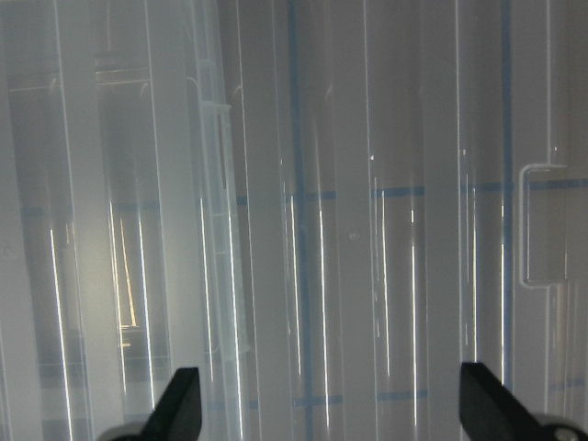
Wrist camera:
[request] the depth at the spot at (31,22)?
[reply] 44.1 cm
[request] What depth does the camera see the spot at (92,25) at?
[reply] 44.3 cm
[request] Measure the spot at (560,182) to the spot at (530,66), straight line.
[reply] 13.3 cm
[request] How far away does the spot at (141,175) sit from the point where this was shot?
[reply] 45.8 cm
